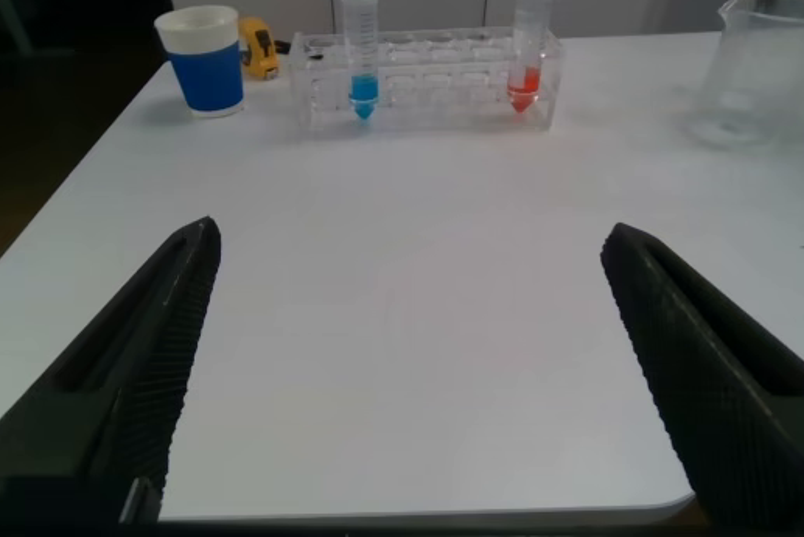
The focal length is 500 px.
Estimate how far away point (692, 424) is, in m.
0.083
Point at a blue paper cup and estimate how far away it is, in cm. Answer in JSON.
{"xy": [198, 30], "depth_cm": 45.2}
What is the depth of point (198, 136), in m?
0.489
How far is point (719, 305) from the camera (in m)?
0.085
